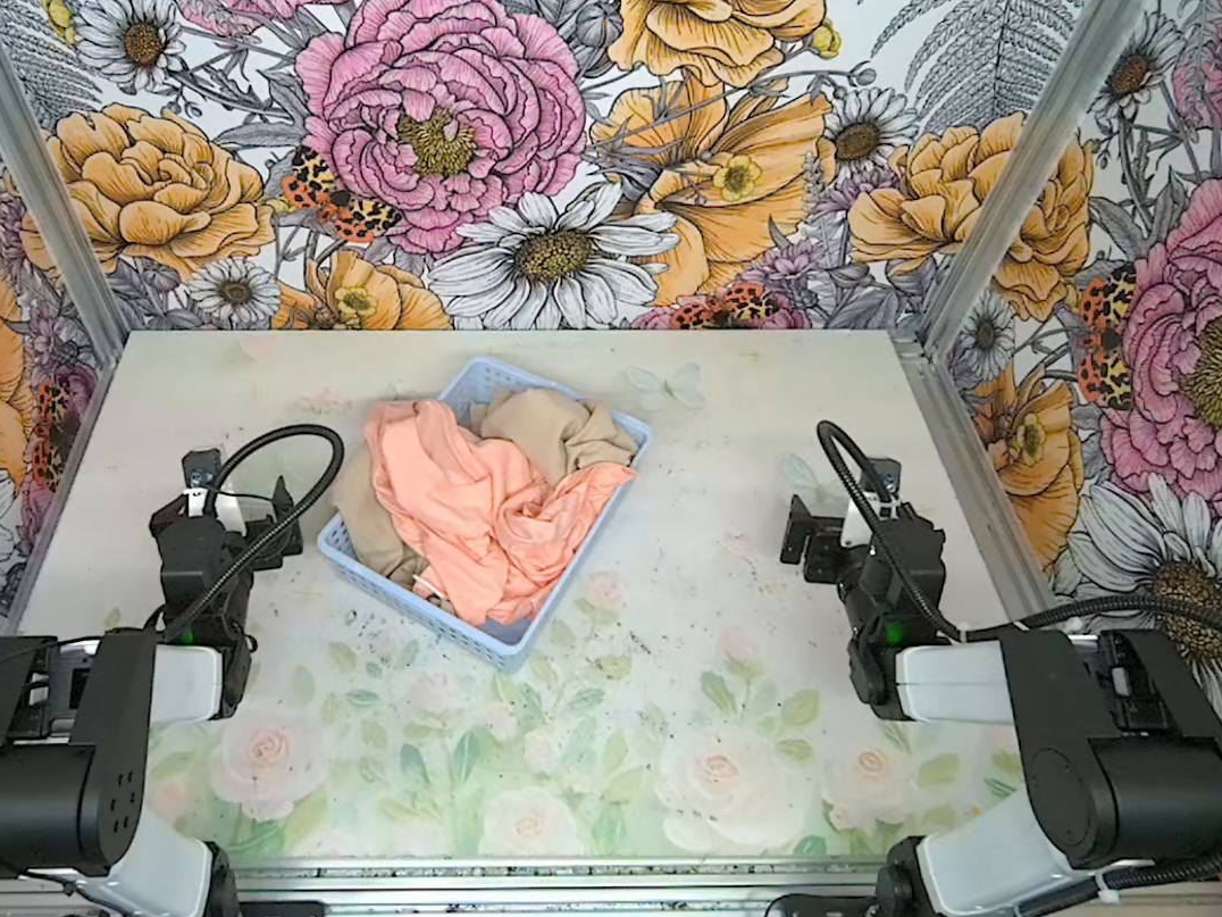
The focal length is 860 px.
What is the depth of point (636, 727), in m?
0.884
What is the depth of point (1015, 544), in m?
1.077
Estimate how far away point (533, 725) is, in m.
0.883
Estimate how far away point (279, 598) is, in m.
0.983
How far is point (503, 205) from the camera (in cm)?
110.7
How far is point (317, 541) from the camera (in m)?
0.925
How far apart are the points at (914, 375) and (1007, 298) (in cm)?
15.6
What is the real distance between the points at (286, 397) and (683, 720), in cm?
64.8
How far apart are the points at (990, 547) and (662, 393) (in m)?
0.438
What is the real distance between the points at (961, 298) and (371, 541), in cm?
87.8
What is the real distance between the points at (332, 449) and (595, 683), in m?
0.394
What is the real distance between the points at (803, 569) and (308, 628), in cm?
53.6
